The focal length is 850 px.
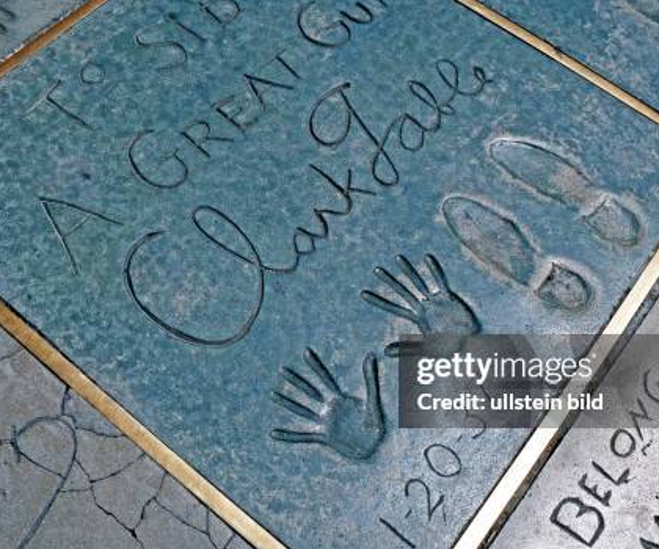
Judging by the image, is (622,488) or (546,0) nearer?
(622,488)

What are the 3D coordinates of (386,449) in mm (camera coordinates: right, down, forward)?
(75, 231, 1136)

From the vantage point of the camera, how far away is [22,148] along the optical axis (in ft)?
4.26

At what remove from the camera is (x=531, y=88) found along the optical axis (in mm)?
1448

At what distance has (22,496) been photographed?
3.49 feet

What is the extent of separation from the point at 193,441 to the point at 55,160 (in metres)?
0.49

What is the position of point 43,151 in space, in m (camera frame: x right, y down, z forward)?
(-0.44, -0.19, 1.30)

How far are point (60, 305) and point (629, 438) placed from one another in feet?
2.64

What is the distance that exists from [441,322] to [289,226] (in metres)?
0.27

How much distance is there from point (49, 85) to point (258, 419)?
655 millimetres

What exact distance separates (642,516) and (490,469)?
0.67 ft

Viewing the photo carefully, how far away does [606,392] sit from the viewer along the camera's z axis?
1.21m

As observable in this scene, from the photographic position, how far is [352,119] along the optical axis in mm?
1380

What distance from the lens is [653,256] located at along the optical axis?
1314mm

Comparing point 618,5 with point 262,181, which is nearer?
point 262,181

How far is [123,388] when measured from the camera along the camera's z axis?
1.14 metres

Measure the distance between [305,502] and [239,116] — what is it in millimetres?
616

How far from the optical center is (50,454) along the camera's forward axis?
3.58ft

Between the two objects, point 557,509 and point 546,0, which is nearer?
point 557,509

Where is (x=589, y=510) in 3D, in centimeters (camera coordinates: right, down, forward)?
(34, 31, 113)

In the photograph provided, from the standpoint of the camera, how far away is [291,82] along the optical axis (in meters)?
1.41
